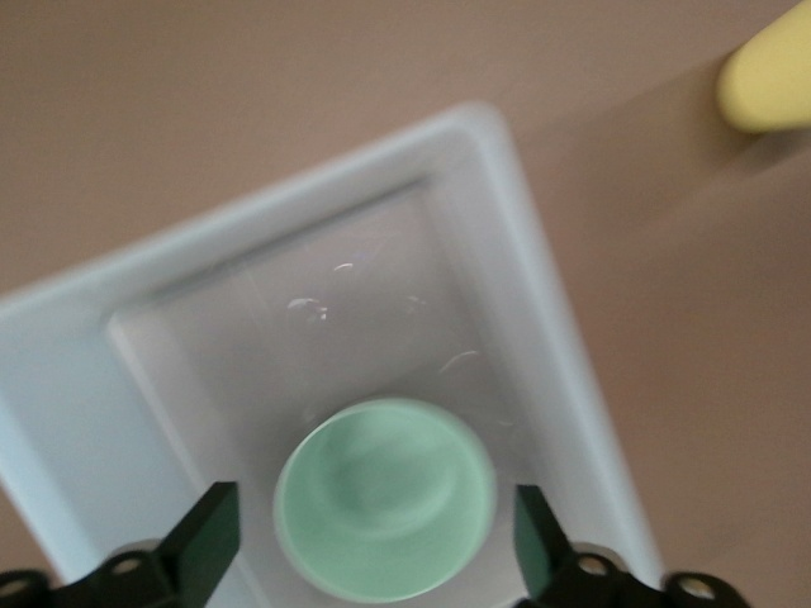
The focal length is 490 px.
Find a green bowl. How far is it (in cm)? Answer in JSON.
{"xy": [384, 503], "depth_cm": 32.5}
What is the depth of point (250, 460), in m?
0.315
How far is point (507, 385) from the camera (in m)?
0.321
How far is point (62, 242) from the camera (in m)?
0.287
